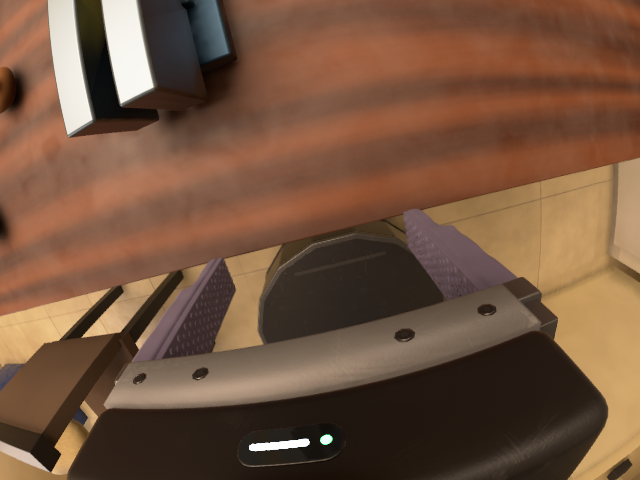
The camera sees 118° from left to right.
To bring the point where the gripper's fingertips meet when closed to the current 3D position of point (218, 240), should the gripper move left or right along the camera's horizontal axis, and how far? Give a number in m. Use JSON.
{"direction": "left", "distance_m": 0.069}

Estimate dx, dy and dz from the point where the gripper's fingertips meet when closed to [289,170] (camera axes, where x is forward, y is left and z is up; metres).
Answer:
(0.011, 0.017, 0.052)

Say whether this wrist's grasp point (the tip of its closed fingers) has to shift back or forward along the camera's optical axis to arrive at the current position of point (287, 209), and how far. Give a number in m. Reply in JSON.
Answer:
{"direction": "forward", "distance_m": 0.020}

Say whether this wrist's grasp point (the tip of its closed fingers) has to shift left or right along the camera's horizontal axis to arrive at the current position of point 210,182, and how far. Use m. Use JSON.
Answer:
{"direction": "left", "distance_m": 0.071}

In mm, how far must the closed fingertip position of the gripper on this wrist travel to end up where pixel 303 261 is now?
638

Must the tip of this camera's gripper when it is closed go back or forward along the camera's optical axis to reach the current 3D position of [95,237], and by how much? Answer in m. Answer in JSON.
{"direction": "forward", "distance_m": 0.023}

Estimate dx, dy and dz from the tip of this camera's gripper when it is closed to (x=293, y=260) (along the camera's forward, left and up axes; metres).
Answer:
(0.634, 0.068, -0.046)

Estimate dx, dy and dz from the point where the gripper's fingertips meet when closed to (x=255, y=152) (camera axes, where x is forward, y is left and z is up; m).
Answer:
(0.007, 0.039, 0.064)

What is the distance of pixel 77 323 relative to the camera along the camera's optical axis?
833mm

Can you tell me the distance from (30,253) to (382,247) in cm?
74.9

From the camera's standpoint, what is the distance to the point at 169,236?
210 millimetres

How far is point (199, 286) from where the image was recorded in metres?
0.150

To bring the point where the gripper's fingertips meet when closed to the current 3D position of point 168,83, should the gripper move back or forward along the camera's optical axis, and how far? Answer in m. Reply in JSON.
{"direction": "back", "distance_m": 0.075}

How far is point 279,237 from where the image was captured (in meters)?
0.213

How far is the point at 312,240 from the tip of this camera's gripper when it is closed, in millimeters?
647

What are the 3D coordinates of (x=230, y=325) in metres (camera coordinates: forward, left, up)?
(1.185, 0.359, -0.343)

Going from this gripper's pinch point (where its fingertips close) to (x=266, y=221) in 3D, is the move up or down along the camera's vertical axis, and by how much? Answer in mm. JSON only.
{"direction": "up", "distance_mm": 20}

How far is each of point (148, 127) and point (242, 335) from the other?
1.139m

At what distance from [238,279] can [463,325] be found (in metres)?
1.109

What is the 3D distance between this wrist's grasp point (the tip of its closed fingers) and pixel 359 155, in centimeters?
6.9
